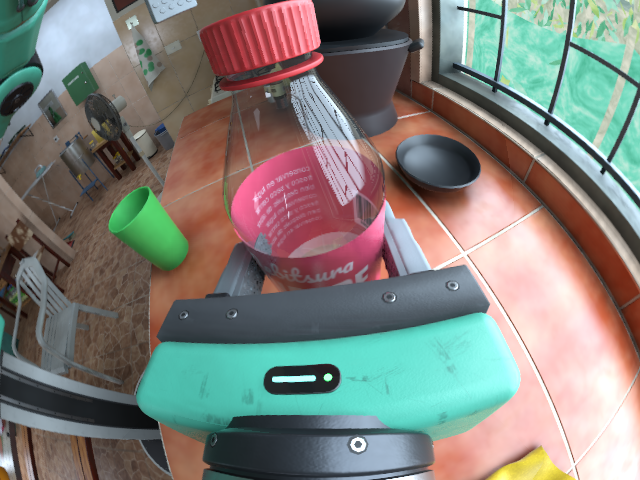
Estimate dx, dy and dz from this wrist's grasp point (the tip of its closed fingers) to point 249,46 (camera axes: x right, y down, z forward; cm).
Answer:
(-1.7, -3.4, -11.9)

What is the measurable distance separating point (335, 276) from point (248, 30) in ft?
0.302

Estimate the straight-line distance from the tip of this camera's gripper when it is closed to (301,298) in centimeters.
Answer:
9.3

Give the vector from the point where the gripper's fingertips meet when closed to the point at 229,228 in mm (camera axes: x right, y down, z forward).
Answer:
(-127, -3, 169)

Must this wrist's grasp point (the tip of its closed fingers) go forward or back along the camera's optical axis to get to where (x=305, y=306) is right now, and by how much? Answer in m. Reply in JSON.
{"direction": "back", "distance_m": 0.090}

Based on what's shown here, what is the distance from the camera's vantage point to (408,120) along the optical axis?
424 mm

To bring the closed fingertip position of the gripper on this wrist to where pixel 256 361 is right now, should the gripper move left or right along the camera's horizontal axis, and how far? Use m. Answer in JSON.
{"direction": "left", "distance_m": 0.017}

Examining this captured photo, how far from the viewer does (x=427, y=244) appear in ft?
0.870

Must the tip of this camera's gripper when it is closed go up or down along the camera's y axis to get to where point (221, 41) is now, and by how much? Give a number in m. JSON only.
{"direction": "up", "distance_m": 0.037}

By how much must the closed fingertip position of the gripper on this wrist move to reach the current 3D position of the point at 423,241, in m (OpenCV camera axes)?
(0.119, 0.015, 0.104)

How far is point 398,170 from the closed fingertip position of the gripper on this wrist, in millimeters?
231

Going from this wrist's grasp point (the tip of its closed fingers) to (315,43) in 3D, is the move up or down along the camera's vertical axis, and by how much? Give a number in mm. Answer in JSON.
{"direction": "up", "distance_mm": 42}

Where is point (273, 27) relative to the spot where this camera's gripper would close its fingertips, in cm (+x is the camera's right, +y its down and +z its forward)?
(-1.1, -3.8, -12.1)

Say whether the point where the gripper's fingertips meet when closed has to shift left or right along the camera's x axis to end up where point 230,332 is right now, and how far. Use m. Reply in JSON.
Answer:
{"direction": "left", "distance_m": 0.028}

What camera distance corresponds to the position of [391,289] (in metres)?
0.073

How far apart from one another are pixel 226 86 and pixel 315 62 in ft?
0.085

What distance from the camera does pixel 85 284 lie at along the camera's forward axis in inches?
62.33

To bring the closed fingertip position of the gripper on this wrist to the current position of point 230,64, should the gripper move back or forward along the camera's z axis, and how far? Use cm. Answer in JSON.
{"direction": "back", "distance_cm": 11.4}

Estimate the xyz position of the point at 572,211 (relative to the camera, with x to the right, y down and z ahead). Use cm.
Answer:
(34.5, -3.9, 21.1)
